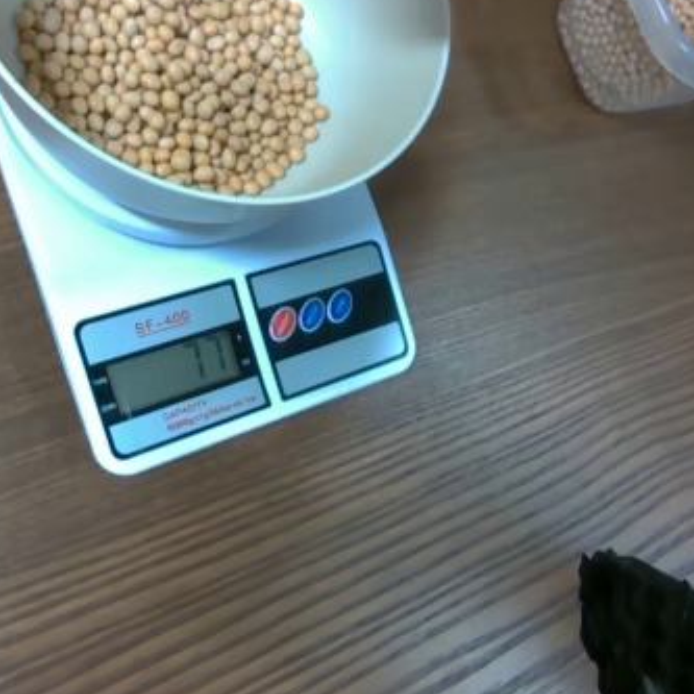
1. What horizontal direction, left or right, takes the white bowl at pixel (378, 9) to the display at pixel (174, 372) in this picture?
left
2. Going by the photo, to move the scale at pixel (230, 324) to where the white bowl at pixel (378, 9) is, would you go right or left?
right
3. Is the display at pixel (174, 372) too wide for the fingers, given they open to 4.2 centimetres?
no
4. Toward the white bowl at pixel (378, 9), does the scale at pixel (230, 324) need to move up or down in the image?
up
